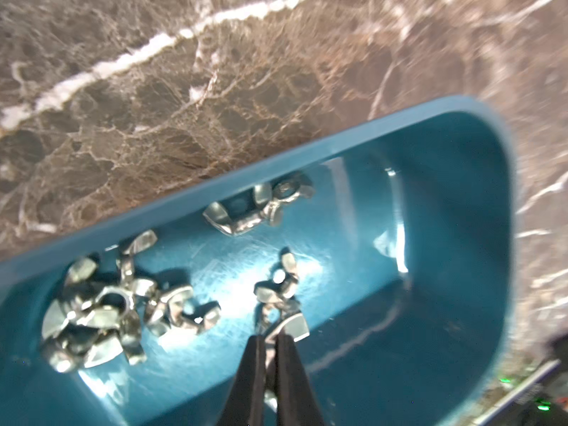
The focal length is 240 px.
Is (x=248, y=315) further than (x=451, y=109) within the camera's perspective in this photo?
Yes

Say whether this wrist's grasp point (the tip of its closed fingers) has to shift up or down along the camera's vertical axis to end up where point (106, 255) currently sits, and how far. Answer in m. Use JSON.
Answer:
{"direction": "up", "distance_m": 0.031}

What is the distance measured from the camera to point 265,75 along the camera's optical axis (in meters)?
0.13

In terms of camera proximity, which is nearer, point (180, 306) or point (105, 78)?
point (105, 78)

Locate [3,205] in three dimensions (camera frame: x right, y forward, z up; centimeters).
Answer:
(-12.3, 9.7, 0.3)

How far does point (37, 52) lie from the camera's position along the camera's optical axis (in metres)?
0.09

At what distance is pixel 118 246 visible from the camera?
0.11 meters

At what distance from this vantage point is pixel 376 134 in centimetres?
8.4

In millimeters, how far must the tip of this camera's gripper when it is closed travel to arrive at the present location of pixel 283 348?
14

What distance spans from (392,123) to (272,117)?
6.9cm

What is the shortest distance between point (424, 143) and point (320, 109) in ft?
0.20

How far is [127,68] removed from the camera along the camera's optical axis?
105 millimetres

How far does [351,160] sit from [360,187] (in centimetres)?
1.9

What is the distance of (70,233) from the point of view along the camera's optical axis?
4.25 inches

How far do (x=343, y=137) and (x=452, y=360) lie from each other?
167 mm

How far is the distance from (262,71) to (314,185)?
67 millimetres

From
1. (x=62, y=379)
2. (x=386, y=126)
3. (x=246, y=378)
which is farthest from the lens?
(x=62, y=379)

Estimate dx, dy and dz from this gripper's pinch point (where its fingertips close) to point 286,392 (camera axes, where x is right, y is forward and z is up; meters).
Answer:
(0.006, -0.029, 0.004)

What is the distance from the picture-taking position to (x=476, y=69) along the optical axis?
185 millimetres

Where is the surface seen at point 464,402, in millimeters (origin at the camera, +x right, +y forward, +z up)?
(107, 148, -105)

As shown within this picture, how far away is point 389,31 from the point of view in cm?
15.2

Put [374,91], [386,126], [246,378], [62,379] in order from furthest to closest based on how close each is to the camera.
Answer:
[374,91]
[62,379]
[386,126]
[246,378]

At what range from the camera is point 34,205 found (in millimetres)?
101

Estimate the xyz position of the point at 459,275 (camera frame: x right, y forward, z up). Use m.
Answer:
(0.109, 0.155, -0.036)

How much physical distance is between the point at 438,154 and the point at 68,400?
0.22 metres

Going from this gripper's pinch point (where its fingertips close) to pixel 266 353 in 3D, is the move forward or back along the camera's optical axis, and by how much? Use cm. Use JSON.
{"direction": "back", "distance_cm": 1.7}

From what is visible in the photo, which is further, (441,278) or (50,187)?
(441,278)
